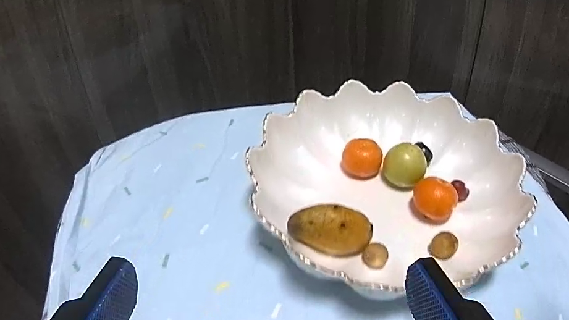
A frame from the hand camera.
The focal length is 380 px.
Looking at the image, the yellow-brown mango at 330,230 is positioned relative to the white scalloped bowl at 313,134 in this vertical direction: down.
Vertical direction of the yellow-brown mango at 330,230 from the green round fruit at 404,163 in the frame: down
Compared with the white scalloped bowl at 313,134, the green round fruit at 404,163 sits to the right in the photo.
